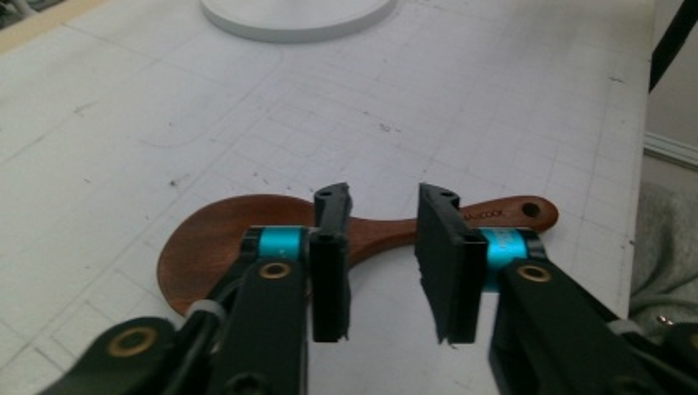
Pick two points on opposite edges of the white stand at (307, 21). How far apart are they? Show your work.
True span ≈ 15.9 cm
Edges: (211, 21), (379, 21)
Span in the image = 379 - 211 = 168 px
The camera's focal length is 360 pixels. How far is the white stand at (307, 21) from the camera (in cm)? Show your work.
Depth = focal length * true span / span in the image = 360 * 15.9 / 168 = 34.1 cm
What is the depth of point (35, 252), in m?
0.20
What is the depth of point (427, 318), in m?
0.18
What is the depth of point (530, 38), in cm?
32.3
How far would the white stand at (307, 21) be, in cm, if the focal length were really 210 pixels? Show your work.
Depth = focal length * true span / span in the image = 210 * 15.9 / 168 = 19.9 cm
